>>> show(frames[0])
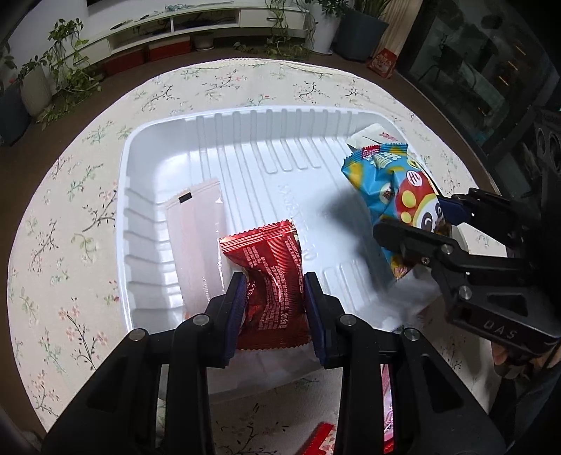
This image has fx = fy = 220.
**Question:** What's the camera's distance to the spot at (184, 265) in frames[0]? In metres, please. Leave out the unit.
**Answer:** 0.128

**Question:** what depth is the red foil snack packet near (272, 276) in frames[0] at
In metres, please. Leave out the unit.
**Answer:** 0.116

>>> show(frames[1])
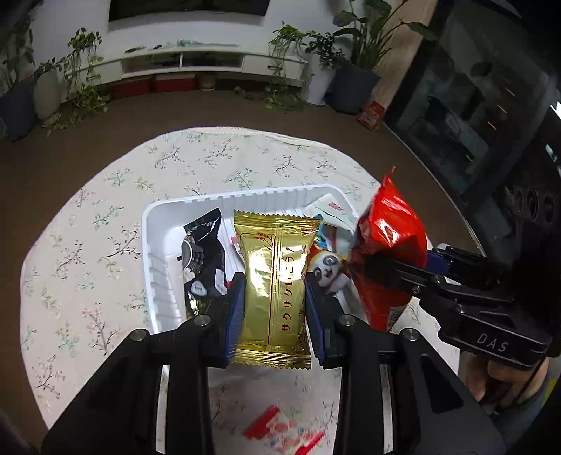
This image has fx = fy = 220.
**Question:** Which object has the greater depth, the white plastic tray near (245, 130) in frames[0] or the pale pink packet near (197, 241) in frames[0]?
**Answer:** white plastic tray

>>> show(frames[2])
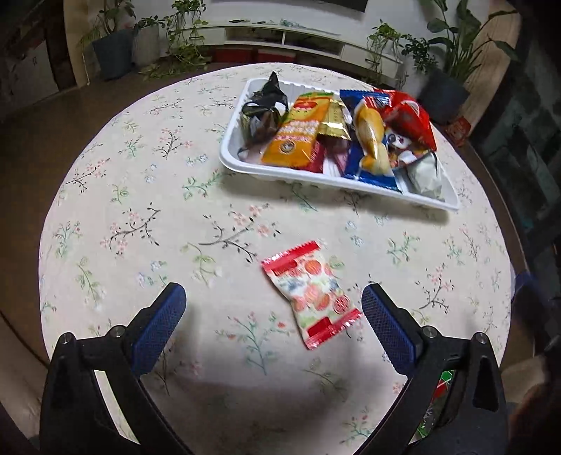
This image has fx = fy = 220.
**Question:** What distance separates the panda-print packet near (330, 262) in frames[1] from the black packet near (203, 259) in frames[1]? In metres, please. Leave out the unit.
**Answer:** 0.128

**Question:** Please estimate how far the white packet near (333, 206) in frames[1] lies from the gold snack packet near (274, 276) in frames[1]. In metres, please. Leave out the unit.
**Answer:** 0.225

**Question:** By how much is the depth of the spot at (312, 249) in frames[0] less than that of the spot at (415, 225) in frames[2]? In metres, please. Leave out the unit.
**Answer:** 0.046

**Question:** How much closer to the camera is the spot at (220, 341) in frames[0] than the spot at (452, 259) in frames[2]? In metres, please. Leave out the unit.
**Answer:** 0.119

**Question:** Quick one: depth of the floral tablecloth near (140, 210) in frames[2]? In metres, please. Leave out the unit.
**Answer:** 0.171

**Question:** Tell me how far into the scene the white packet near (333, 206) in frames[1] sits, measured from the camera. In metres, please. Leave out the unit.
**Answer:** 0.320

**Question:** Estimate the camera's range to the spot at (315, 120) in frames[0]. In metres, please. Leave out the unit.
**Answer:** 0.195

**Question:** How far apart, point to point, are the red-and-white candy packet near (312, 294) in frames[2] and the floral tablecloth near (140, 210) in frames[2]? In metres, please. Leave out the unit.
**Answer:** 0.163

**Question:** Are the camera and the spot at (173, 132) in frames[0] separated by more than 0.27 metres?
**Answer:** no

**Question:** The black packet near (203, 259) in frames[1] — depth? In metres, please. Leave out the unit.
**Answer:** 0.197

